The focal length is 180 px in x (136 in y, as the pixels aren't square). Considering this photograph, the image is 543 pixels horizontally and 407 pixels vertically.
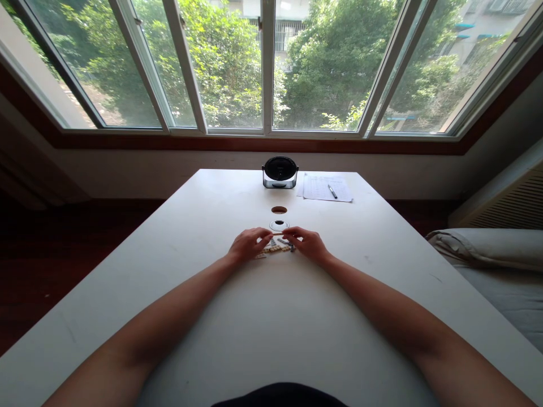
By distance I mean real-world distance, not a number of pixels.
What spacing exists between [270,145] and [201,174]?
753 millimetres

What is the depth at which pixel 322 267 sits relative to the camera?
0.407m

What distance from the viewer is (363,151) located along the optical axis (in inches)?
61.32

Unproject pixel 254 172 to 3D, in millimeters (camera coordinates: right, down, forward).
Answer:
(-96, -236, 1020)

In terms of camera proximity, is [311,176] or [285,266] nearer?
[285,266]

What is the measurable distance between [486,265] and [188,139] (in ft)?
6.996

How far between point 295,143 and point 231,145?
0.536 meters

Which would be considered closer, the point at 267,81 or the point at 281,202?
the point at 281,202

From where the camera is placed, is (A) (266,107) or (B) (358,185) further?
(A) (266,107)

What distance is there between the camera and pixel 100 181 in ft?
5.691

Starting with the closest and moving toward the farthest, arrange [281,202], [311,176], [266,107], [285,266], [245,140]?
[285,266], [281,202], [311,176], [266,107], [245,140]

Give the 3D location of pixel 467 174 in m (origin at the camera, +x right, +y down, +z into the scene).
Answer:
(1.850, -0.364, 1.620)

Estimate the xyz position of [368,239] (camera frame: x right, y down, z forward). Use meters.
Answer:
(0.297, 0.146, 0.536)

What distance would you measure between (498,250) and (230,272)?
50.15 inches

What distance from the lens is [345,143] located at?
55.48 inches

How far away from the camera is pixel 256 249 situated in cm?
44.0

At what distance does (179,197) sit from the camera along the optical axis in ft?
2.557

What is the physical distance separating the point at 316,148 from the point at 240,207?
1144mm

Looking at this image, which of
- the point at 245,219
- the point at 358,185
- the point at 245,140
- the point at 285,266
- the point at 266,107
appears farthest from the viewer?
the point at 245,140

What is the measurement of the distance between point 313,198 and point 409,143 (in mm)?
1325

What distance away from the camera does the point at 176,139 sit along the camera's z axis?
1.422 m

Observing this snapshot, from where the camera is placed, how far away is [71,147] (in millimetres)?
1516

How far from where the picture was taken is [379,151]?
1530 millimetres
